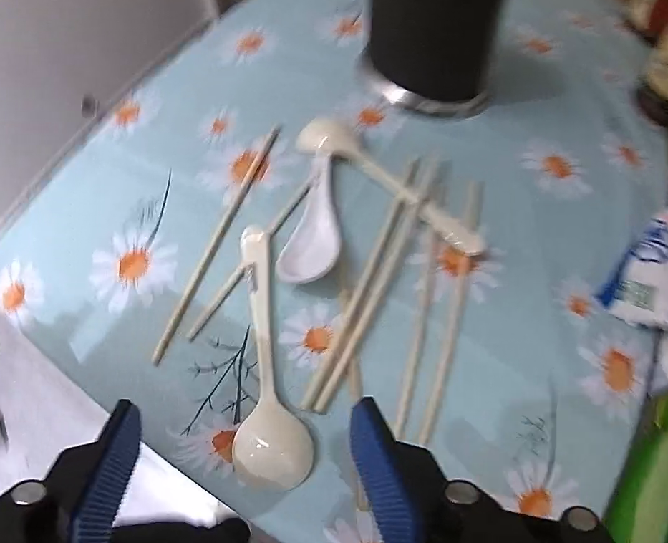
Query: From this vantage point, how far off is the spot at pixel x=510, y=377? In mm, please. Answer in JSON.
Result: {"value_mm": 239}
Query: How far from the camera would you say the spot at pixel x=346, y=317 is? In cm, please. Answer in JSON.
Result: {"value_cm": 25.0}
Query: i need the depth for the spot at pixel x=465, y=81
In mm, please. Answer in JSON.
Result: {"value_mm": 313}
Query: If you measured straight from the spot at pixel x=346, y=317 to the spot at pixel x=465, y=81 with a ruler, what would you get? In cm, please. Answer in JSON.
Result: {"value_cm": 21.1}
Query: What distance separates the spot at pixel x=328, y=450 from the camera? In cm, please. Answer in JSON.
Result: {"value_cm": 21.9}
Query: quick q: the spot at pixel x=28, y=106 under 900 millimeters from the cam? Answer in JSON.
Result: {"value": false}
